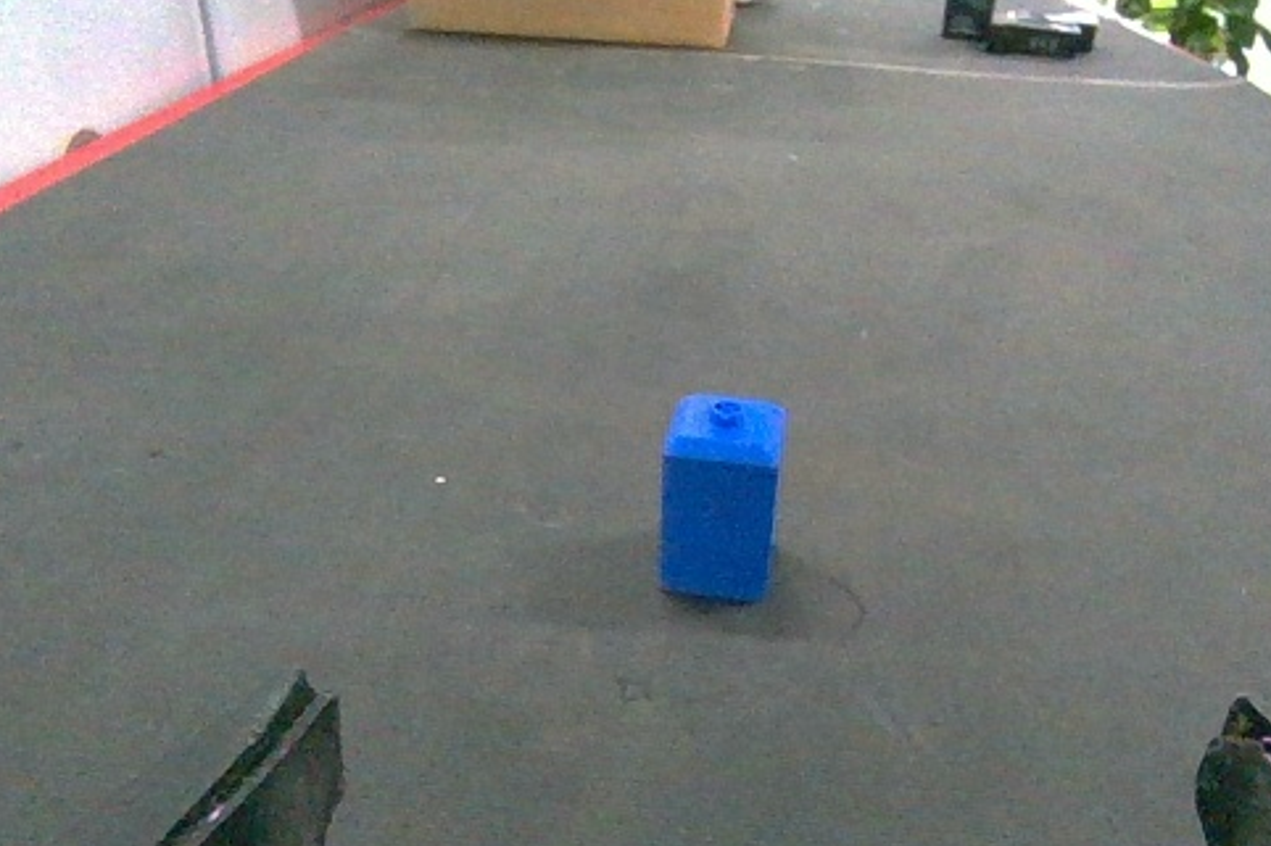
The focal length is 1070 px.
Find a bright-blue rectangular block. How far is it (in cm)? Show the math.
Location: (723, 502)
Endpoints: (707, 600), (729, 396)
Span in pixels = sqrt((729 - 707)^2 + (600 - 396)^2) = 205 px
Real span ≈ 8.5 cm
Depth = focal length * real span / span in pixels = 1070 * 8.5 / 205 = 44.4 cm
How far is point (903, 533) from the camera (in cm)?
48.8
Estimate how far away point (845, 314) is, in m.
0.71
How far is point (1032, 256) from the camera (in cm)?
82.6
